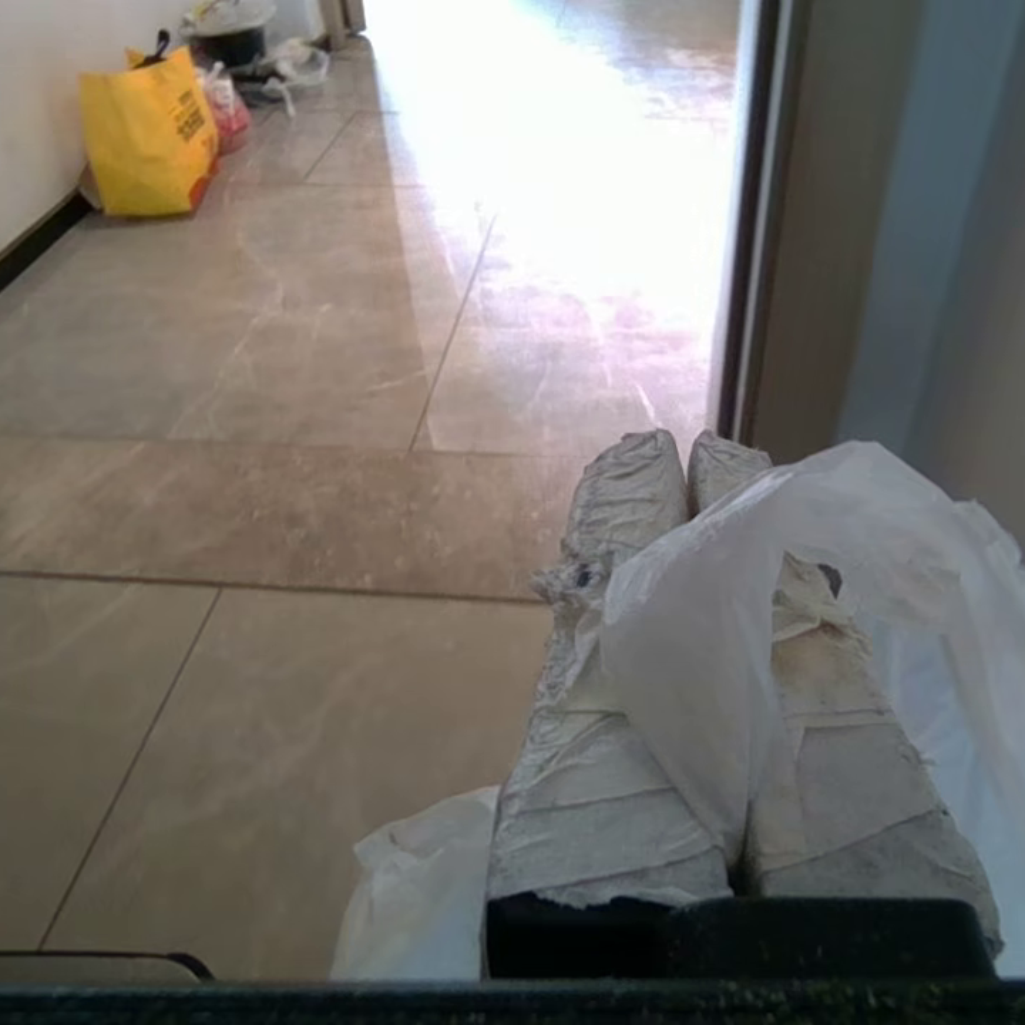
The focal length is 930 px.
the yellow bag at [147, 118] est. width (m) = 0.24
